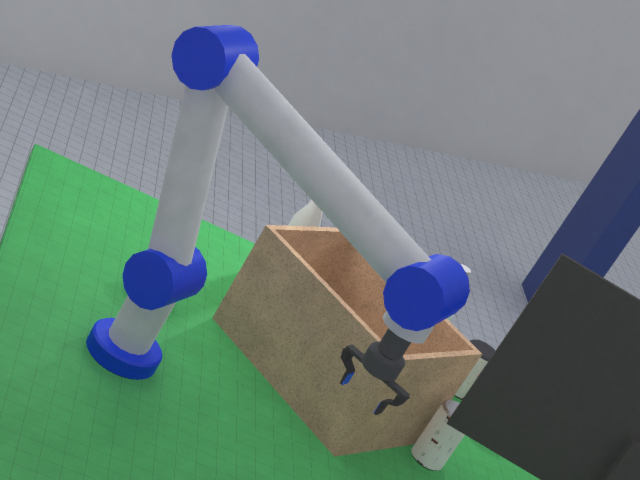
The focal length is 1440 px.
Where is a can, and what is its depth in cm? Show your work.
Position in the image: (437, 439)
Opposite edges: (427, 425), (456, 445)
Span in the image = √((456 − 427)² + (445 − 425)²) = 35 px
True span ≈ 6.5 cm
Depth = focal length × true span / span in the image = 1440 × 6.5 / 35 = 267.4 cm
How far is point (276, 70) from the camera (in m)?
5.743
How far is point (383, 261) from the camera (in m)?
2.157
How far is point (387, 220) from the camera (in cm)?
217.1
